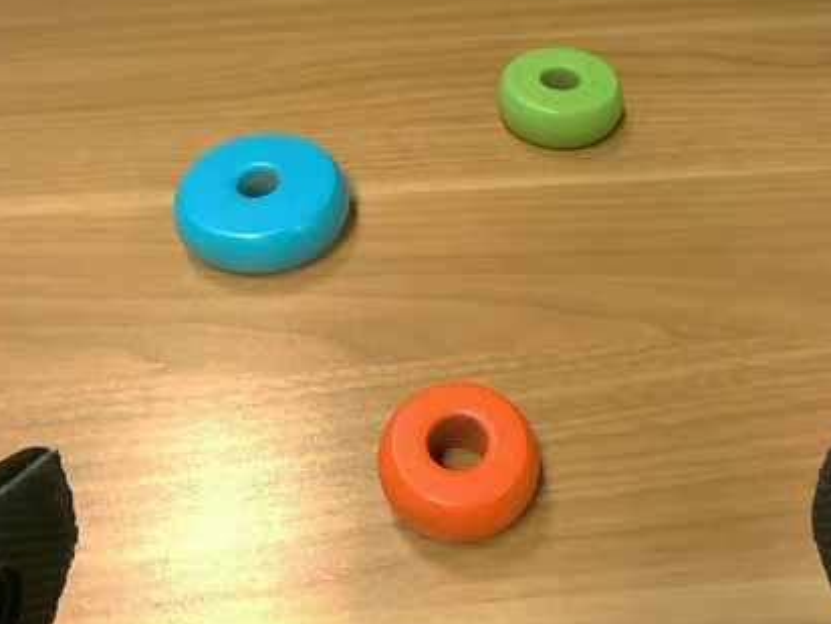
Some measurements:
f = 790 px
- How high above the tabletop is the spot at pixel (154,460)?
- It's 0.0 cm up.
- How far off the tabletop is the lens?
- The camera is at 20.9 cm.
